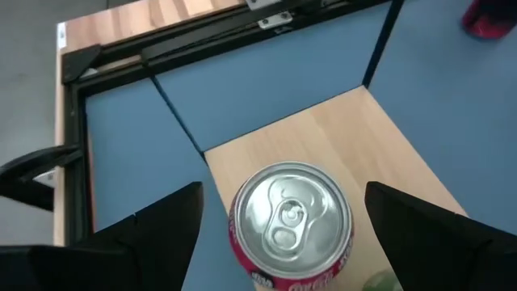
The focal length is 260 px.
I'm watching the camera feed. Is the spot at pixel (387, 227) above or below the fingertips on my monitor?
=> Below.
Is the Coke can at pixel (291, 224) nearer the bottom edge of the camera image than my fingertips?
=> Yes.
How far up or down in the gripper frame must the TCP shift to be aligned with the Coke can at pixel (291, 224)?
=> Down 2cm.
